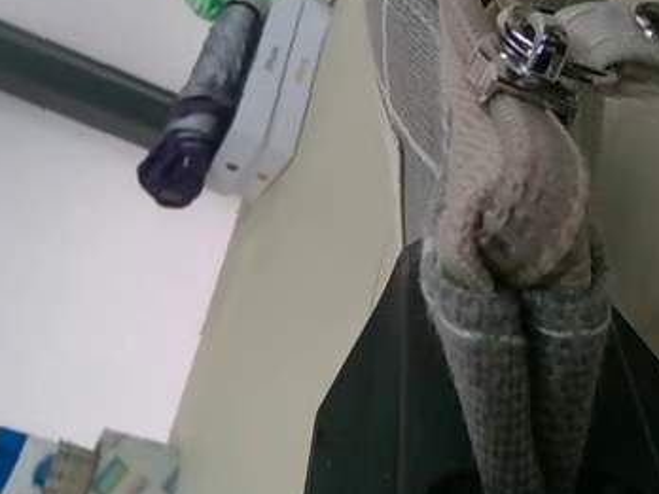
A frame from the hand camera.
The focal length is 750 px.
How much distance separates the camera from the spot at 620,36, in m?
0.066 m from the camera.
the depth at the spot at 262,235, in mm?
The camera is 604 mm from the spot at 262,235.
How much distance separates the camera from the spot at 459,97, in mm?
Estimated at 71 mm.
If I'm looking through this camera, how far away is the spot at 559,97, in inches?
About 2.6 in from the camera.
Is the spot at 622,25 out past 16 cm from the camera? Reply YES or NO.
NO
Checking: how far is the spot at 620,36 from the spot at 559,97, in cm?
Approximately 0.8 cm.
